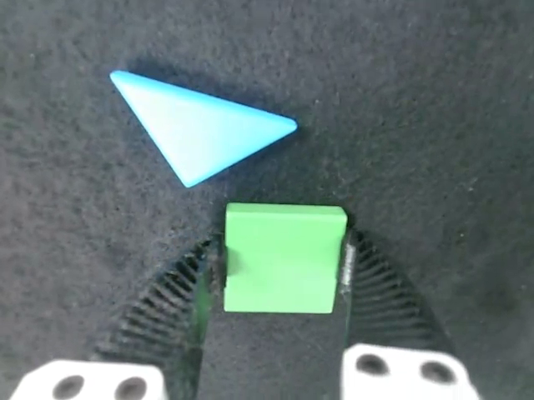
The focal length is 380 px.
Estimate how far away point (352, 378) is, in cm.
7.3
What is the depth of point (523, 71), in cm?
10.1
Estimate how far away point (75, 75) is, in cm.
9.9
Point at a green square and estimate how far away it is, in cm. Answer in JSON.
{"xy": [284, 270], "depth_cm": 11.4}
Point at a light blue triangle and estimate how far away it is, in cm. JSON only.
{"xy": [201, 128], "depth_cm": 9.7}
